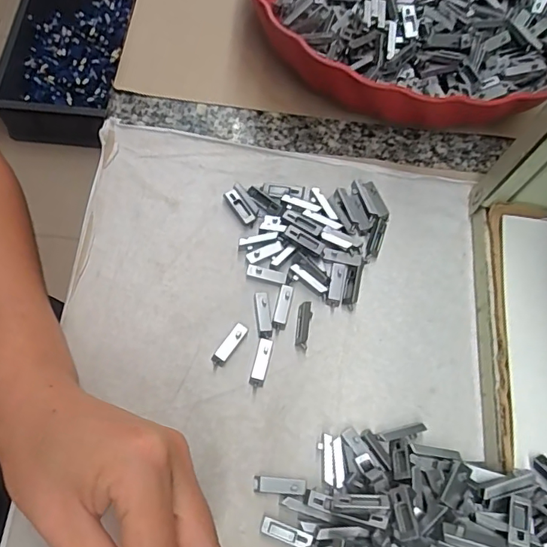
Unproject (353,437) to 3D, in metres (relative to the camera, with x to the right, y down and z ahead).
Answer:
(0.040, 0.084, 0.240)

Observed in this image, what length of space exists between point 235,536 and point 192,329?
0.11 m

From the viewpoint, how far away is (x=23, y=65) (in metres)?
1.19

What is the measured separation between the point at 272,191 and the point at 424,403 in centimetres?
14.8

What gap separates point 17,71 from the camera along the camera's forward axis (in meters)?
1.19

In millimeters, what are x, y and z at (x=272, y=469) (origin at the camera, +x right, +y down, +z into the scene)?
(-1, 99, 231)

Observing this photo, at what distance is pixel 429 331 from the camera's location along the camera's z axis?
0.900 feet

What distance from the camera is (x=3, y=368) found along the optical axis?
18.8 centimetres

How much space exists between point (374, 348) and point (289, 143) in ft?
0.46

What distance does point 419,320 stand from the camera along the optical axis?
0.906 feet

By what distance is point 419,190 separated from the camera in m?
0.31

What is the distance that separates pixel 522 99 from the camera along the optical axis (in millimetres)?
284

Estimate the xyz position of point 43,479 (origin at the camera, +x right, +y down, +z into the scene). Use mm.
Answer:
(-82, 73, 154)

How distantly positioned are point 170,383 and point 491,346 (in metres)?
0.17

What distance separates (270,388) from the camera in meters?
0.25

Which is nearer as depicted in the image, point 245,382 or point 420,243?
point 245,382

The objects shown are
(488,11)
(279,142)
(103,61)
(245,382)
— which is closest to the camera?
(245,382)

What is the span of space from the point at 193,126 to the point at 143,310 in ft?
0.42

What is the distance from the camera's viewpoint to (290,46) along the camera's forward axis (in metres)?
0.30

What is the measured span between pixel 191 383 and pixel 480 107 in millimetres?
216

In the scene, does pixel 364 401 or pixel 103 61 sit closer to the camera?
pixel 364 401

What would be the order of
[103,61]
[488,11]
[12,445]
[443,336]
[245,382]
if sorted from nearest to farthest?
[12,445] → [245,382] → [443,336] → [488,11] → [103,61]

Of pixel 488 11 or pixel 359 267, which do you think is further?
pixel 488 11
